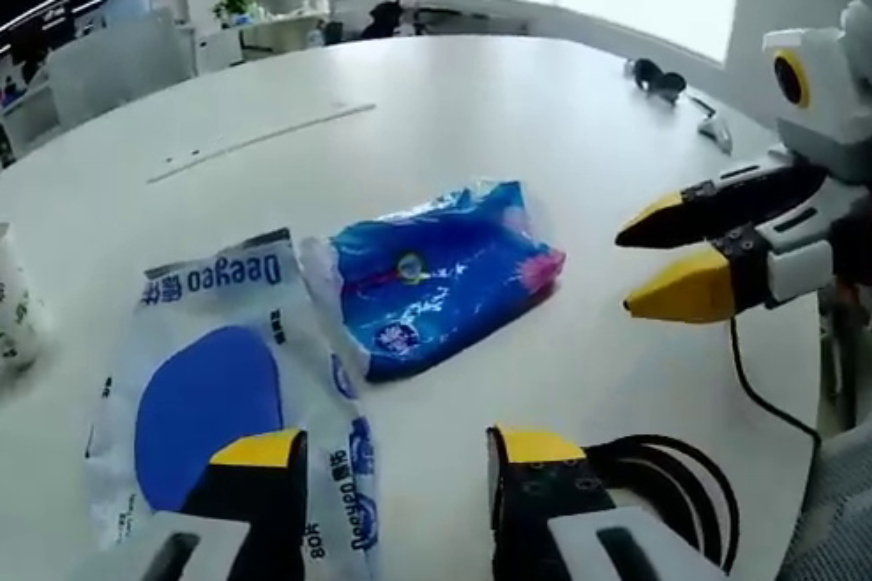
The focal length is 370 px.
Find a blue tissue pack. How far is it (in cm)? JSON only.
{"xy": [438, 272], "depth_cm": 20.3}
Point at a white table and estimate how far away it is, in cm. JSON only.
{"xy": [491, 140], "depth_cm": 37.0}
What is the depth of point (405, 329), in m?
0.181
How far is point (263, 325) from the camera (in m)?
0.185
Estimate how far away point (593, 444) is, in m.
0.138
